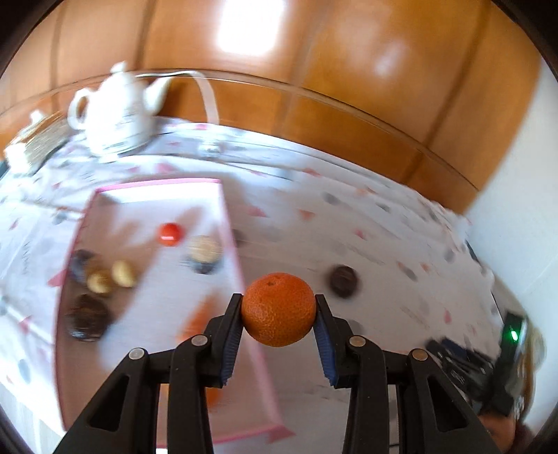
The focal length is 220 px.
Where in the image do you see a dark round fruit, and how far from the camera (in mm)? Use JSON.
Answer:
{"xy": [344, 281], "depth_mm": 252}

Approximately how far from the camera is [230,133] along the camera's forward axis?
1.422 feet

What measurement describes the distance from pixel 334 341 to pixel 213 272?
175mm

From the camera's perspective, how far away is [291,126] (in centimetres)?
45.1

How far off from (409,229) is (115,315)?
528 mm

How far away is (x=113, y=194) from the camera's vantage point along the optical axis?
23.3 cm

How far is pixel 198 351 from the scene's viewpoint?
66 millimetres

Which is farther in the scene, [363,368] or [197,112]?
[197,112]

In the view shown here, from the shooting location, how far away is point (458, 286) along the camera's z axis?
1.176 ft

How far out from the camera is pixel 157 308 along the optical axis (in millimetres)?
179

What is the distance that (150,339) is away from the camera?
0.158 meters

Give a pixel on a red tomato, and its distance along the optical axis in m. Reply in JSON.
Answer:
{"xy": [170, 233], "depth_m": 0.215}

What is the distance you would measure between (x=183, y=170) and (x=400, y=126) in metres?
0.513

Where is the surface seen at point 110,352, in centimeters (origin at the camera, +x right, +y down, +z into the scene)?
(-15.3, 10.0, 13.4)

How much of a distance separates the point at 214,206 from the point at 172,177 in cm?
10.0

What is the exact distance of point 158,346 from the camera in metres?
0.157

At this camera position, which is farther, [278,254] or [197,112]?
[197,112]

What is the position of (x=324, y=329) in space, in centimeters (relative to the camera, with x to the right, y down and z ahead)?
(2.0, 3.6, 8.5)

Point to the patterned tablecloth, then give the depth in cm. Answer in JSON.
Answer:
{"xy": [349, 238], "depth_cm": 34.5}

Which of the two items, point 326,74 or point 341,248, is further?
point 326,74
